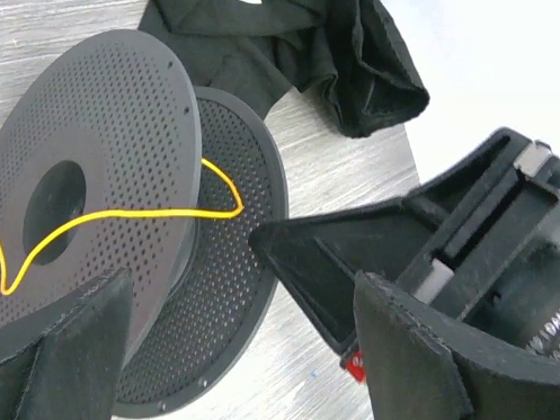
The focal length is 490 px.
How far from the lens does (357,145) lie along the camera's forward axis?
0.558 metres

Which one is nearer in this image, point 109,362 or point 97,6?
point 109,362

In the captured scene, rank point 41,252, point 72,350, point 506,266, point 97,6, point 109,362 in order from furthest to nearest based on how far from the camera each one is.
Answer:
point 97,6
point 41,252
point 506,266
point 109,362
point 72,350

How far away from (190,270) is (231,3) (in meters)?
0.280

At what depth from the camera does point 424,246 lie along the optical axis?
185mm

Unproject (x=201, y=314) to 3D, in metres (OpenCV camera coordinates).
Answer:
(-0.040, 0.053, 0.244)

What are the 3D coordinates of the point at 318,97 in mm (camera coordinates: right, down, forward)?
(40, -119, 523)

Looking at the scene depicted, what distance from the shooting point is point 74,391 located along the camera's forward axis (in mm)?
97

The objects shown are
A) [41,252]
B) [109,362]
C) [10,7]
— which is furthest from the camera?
[10,7]

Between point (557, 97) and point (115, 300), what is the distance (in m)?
0.536

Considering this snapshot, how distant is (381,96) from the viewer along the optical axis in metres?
0.465

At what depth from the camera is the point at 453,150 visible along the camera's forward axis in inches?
24.27

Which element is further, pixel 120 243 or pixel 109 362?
pixel 120 243

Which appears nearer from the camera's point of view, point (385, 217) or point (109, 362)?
point (109, 362)

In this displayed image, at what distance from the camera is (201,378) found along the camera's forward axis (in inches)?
9.19

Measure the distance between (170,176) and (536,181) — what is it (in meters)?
0.132

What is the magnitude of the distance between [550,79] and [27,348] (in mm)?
571

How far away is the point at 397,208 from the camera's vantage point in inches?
7.48

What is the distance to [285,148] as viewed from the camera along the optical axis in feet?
1.606

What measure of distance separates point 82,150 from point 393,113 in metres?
0.328

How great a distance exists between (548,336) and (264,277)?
0.409ft

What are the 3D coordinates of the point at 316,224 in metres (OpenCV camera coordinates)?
(0.015, 0.006, 0.212)

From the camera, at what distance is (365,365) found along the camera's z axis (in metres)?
0.133
